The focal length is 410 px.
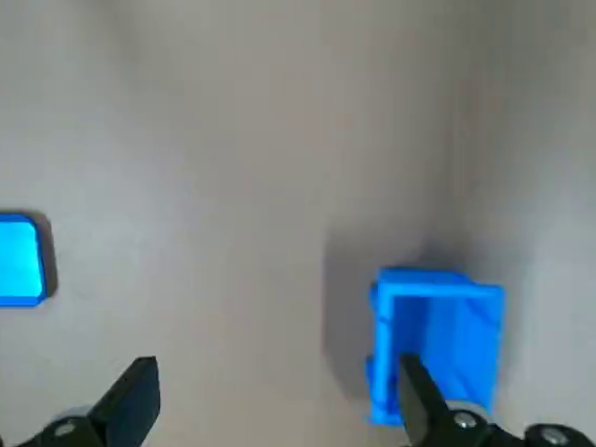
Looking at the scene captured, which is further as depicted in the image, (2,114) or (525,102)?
(2,114)

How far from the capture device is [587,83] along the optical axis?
0.400m

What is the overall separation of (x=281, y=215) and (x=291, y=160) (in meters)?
0.061

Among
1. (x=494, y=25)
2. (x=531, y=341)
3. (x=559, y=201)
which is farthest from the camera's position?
(x=531, y=341)

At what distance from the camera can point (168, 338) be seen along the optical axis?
0.484 meters

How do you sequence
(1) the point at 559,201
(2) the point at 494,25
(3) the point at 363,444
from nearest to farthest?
(2) the point at 494,25 < (1) the point at 559,201 < (3) the point at 363,444

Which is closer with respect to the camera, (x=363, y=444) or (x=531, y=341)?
(x=531, y=341)

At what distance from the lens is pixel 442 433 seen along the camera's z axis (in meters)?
0.092

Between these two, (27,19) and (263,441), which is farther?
(263,441)

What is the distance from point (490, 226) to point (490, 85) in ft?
0.486

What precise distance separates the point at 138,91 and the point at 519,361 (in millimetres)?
520

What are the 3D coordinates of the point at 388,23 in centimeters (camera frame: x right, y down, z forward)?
(9.1, -20.3, 40.3)

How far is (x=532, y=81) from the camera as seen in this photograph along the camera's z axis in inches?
15.89

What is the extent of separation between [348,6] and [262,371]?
1.355 feet

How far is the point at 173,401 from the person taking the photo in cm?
49.9

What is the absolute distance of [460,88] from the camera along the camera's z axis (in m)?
0.410

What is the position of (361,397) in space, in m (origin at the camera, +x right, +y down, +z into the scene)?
(0.076, 0.206, 0.481)

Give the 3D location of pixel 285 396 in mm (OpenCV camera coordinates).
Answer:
(-15, 206, 487)

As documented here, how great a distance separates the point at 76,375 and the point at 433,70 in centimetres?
54.2

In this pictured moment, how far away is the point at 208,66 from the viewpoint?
1.388ft

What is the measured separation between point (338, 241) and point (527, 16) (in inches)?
11.66

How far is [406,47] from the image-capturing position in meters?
0.406

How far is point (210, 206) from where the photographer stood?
451mm
